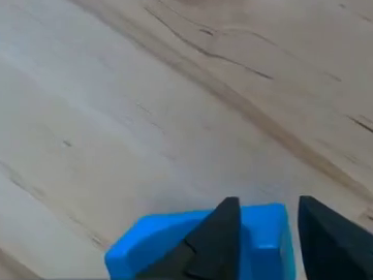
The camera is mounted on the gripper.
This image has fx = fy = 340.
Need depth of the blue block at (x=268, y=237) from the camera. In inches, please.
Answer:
Close to 3.8in.
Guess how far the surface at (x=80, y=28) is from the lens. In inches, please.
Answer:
Maybe 5.1in.
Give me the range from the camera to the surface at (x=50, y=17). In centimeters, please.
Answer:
I'd estimate 13.2cm.
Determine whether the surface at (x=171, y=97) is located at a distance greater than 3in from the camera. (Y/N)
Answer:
Y
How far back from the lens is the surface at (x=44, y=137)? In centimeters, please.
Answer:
About 14.8cm.
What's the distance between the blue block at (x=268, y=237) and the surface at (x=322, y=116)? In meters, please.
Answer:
Straight line: 0.044m.
